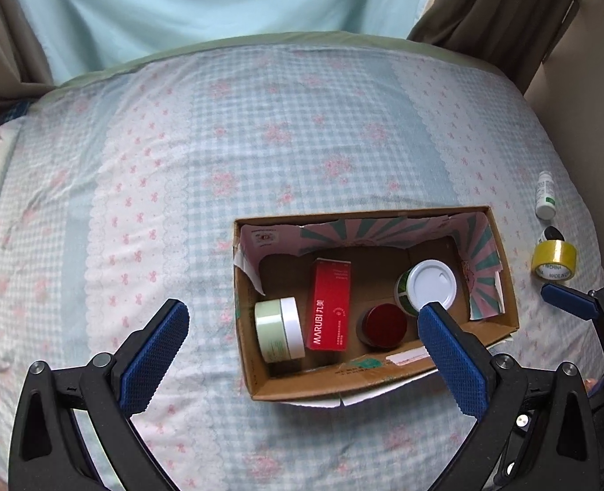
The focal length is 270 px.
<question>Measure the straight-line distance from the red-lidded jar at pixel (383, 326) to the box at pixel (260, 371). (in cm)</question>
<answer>14.7 cm</answer>
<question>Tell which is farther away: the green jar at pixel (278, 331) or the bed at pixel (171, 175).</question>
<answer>the bed</answer>
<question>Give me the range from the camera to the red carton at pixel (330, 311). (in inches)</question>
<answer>11.7 in</answer>
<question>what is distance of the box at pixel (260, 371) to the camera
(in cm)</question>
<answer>25.3 cm</answer>
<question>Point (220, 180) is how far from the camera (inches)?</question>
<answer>15.0 in</answer>
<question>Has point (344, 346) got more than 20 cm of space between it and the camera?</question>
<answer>yes</answer>
